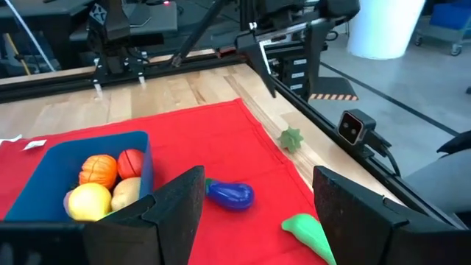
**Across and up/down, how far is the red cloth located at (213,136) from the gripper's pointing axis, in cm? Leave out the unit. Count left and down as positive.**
[5.4, 9.1]

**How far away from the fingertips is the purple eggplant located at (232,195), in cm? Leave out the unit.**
18.4

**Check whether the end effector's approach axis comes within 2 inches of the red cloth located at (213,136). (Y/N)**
N.

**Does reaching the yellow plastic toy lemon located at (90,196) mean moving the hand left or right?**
left

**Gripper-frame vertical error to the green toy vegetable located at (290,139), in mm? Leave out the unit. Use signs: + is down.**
79

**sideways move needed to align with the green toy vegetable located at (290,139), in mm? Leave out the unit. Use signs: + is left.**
-72

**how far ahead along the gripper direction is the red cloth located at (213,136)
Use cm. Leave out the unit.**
30.1

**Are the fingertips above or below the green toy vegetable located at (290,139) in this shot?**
Below.

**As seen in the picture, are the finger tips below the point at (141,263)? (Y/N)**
N.

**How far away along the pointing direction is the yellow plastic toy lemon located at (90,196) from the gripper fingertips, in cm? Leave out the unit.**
13.0

